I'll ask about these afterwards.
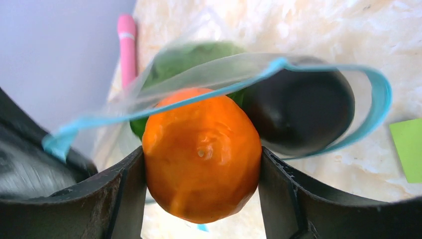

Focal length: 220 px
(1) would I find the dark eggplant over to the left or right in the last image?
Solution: right
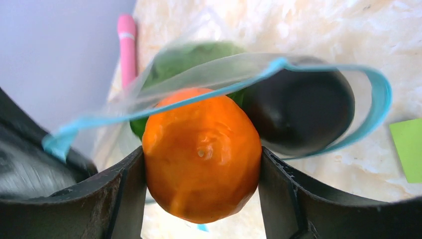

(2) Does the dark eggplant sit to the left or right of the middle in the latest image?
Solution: right
